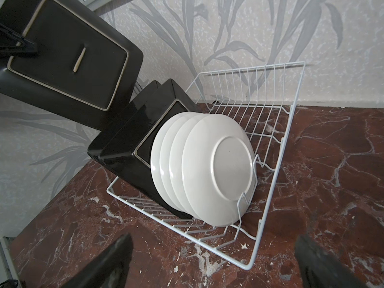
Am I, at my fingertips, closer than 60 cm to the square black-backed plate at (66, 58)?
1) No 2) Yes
2
